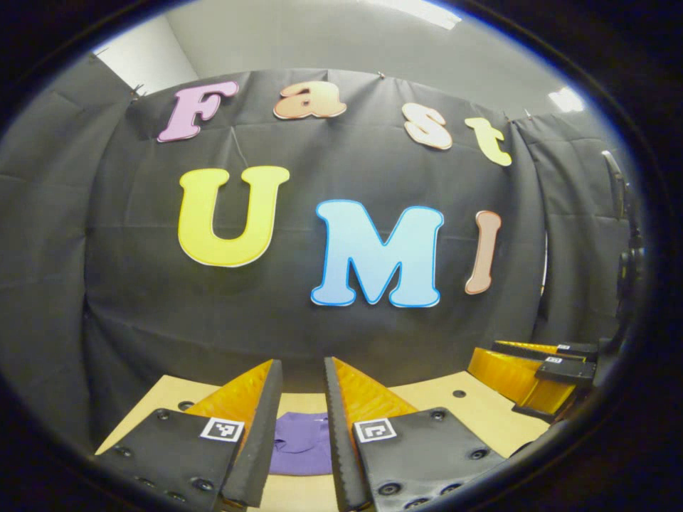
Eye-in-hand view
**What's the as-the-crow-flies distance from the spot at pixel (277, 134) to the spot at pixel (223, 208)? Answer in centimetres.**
31.9 centimetres

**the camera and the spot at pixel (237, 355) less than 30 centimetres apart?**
no

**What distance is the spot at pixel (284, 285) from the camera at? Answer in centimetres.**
59.4 centimetres

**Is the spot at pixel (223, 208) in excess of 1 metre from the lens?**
no

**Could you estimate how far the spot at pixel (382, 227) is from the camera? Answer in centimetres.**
63.2 centimetres

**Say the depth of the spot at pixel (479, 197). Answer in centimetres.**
71.6 centimetres

